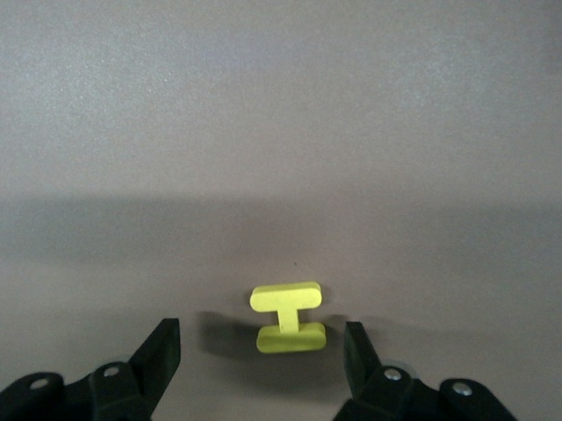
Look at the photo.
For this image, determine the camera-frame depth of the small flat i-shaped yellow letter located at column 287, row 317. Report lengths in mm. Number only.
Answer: 151
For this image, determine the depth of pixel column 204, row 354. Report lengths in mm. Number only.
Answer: 165
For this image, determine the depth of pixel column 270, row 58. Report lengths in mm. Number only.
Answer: 139
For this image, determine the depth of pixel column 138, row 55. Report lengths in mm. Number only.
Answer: 142
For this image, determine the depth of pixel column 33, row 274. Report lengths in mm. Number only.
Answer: 163
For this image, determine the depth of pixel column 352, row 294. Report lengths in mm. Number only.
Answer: 155
